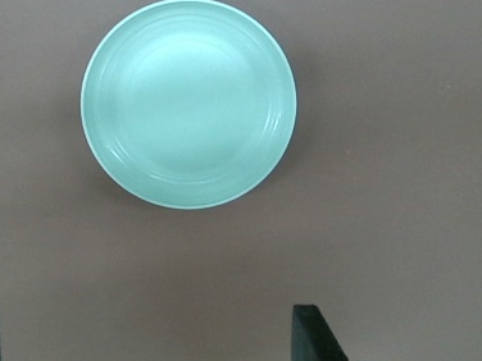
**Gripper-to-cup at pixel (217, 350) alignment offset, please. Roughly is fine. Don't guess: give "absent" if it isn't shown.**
absent

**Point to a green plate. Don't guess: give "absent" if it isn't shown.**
(189, 104)

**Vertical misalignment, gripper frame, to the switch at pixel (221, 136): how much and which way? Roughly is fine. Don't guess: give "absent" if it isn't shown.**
absent

